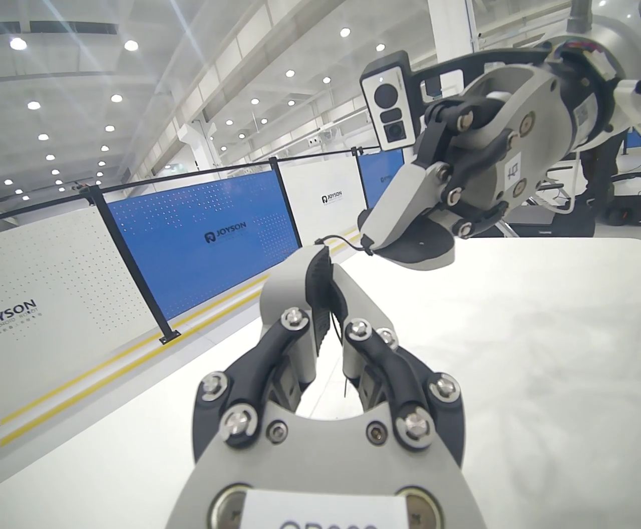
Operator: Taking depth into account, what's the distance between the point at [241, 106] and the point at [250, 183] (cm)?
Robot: 469.0 cm
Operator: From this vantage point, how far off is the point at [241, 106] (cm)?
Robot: 555.4 cm
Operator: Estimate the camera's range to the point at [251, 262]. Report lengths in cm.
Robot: 229.7 cm
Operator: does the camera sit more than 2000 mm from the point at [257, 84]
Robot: Yes
